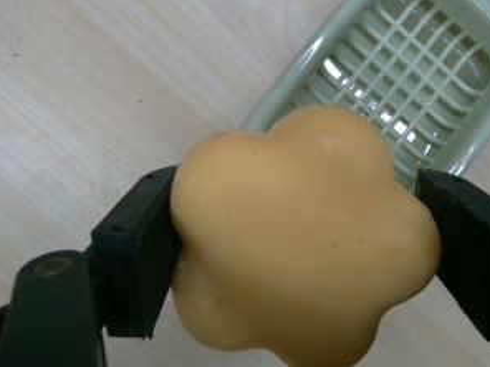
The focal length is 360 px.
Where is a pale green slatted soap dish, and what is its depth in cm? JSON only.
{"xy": [416, 57], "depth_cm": 16.7}
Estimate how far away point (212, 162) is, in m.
0.076
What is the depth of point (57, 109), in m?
0.163
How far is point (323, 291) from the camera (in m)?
0.072
